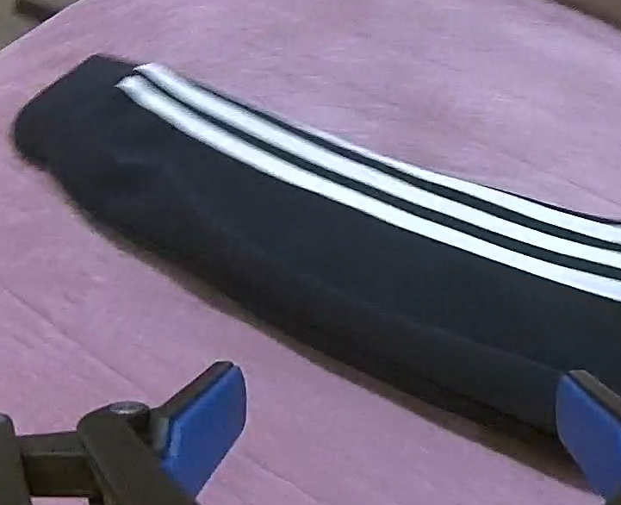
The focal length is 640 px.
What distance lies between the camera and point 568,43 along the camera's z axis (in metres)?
0.52

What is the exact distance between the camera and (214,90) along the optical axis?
458mm

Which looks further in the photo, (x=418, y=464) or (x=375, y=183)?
(x=375, y=183)

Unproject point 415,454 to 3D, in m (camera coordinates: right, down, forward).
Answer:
(0.051, 0.103, 0.309)

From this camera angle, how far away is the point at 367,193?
1.311 feet

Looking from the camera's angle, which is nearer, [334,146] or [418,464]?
[418,464]

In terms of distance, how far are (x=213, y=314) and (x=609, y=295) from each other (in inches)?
9.21

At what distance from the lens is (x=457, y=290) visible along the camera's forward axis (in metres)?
0.36

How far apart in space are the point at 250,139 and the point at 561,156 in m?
0.22

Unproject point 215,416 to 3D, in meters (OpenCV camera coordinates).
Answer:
(-0.020, 0.033, 0.125)

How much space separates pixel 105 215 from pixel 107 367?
104 mm

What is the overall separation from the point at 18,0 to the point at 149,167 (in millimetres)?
658

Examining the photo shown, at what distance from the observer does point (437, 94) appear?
1.555ft

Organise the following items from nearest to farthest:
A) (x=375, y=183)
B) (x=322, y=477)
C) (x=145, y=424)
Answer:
(x=145, y=424) < (x=322, y=477) < (x=375, y=183)

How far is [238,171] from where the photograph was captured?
0.41m

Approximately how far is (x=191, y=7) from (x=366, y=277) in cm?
33.5

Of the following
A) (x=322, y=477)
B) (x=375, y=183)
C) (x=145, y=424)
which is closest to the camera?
(x=145, y=424)

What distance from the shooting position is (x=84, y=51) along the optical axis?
0.51 meters

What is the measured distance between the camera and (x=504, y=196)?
0.40 m

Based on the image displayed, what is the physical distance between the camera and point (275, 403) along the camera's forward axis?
32.7 centimetres

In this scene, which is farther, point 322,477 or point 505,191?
point 505,191

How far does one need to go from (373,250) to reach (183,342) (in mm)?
122

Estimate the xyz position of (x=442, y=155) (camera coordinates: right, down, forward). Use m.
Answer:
(0.090, -0.067, 0.430)
